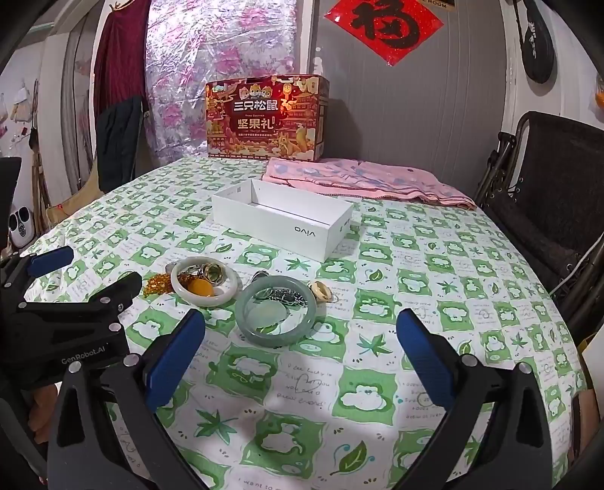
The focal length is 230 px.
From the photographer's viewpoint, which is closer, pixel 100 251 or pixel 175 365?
pixel 175 365

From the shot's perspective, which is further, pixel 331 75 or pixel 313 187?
pixel 331 75

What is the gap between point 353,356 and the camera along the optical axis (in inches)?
6.67

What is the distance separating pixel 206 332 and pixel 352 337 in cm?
12.6

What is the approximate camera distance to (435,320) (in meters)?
0.199

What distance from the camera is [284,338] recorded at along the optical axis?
6.80 inches

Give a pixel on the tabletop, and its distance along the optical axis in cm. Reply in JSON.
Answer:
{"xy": [433, 301], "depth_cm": 22.1}

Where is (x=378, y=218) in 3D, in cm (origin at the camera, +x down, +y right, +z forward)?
(-5.1, 13.7, 38.7)

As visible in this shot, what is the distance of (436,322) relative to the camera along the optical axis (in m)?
0.196

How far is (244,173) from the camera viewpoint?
557 mm

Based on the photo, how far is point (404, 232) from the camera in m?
0.350

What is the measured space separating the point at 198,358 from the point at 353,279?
0.176 meters

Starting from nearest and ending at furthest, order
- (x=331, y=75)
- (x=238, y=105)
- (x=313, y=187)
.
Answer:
(x=313, y=187) → (x=238, y=105) → (x=331, y=75)

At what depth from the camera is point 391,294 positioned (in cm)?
23.1

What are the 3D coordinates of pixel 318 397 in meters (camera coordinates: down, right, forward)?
(0.106, 0.013, 0.138)

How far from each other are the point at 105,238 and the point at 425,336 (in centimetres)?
42.3

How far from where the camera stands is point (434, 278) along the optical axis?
25.5 cm

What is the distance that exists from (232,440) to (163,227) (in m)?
0.316
